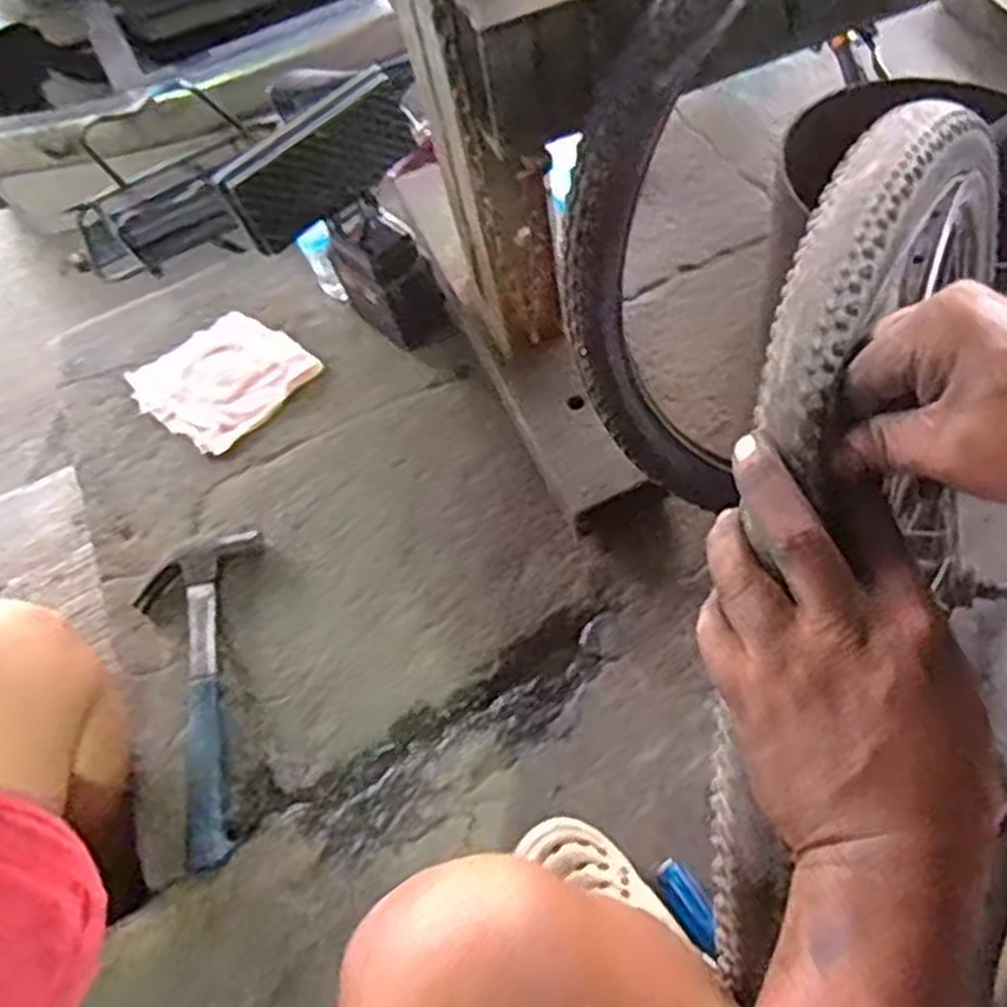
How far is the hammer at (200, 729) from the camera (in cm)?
91.2
